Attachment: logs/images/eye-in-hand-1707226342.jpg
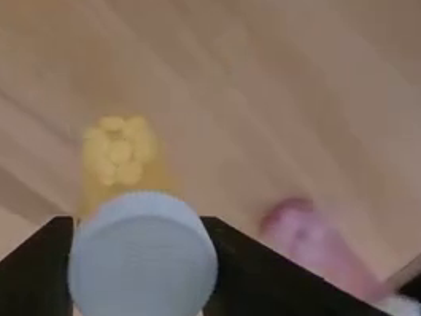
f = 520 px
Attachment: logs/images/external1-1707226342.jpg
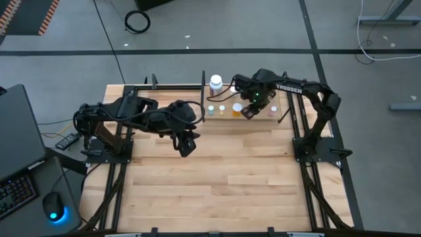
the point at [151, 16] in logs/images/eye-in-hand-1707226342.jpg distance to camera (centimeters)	15.5
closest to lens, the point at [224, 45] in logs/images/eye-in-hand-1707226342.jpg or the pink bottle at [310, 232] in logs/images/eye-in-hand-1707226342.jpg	point at [224, 45] in logs/images/eye-in-hand-1707226342.jpg
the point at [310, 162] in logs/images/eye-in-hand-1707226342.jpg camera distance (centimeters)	19.7
